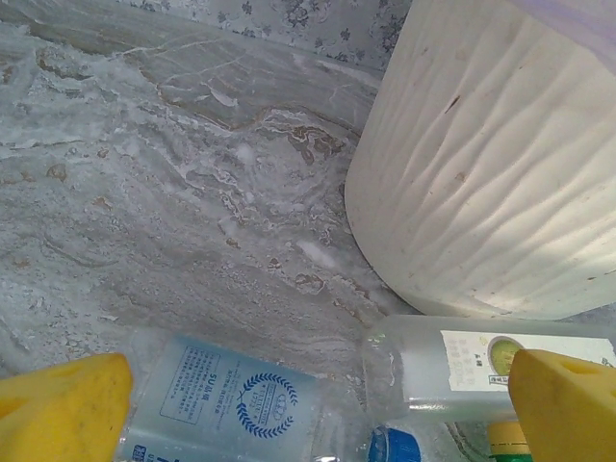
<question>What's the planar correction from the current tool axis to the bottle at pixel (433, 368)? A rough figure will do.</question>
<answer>Right 6 centimetres, then down 8 centimetres</answer>
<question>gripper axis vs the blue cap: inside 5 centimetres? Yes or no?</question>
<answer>No</answer>
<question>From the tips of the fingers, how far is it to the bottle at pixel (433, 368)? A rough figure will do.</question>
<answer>13 centimetres</answer>
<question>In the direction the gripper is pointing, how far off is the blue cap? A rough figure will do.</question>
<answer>6 centimetres</answer>
